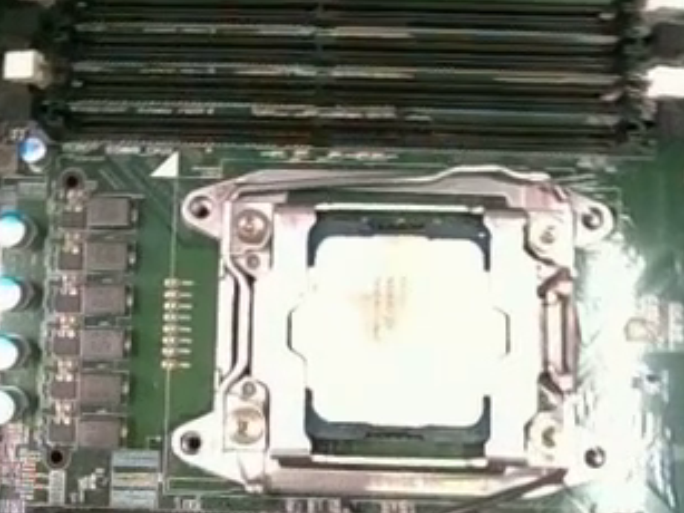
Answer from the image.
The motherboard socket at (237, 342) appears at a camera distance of 0.208 m.
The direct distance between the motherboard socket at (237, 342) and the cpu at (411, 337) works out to 0.041 m.
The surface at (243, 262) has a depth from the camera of 0.211 m.
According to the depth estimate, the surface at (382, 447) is 0.208 m from the camera.
